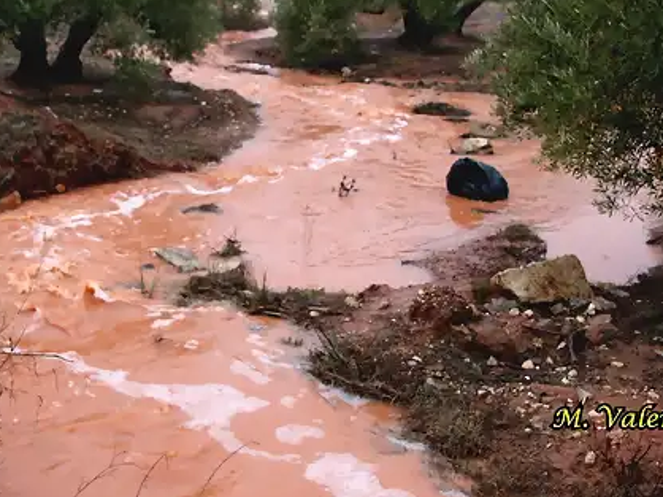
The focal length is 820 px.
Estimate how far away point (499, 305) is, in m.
9.789
